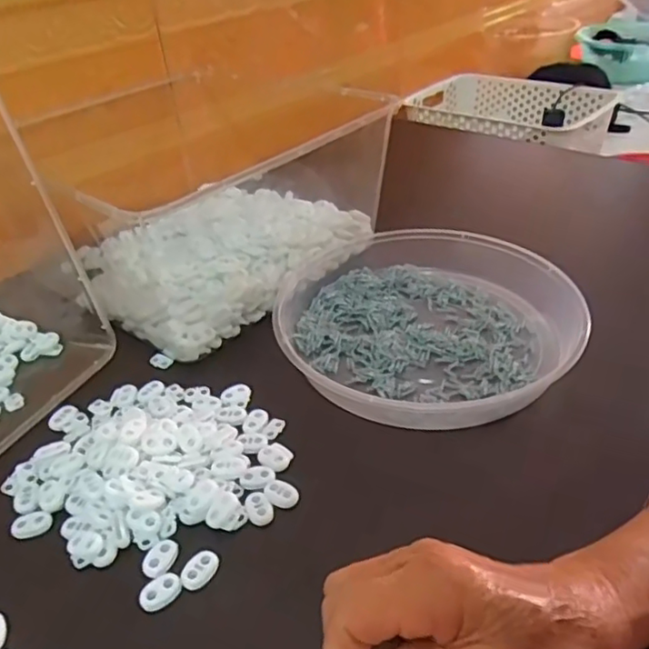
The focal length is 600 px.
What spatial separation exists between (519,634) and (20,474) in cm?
32.4

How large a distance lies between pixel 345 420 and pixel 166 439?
0.396 ft

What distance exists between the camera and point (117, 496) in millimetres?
359

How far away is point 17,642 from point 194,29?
2.098 ft

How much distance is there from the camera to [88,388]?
1.517 feet

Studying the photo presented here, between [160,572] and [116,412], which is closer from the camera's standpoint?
[160,572]

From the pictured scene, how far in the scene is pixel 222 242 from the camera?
21.57 inches

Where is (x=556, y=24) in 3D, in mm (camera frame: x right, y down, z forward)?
(632, -817, 1628)

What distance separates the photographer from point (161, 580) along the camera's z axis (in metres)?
0.325

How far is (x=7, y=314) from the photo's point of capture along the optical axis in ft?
1.721

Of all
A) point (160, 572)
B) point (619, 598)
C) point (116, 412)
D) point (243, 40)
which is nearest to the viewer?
point (619, 598)

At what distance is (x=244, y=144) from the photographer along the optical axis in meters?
0.829

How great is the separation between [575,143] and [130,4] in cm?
61.8

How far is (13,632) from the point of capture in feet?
1.016

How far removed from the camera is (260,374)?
1.523 ft

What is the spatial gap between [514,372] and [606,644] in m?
0.235

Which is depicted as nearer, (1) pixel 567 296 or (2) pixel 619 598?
(2) pixel 619 598

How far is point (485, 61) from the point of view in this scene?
1484mm

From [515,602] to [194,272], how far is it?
0.386 metres

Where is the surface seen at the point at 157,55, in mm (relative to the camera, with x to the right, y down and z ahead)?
(-190, -306, 682)

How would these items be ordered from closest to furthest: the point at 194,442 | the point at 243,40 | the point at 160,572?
the point at 160,572
the point at 194,442
the point at 243,40

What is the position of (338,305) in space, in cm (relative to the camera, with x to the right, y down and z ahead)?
(1.2, -1.6, 52.8)

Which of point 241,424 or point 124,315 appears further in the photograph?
point 124,315
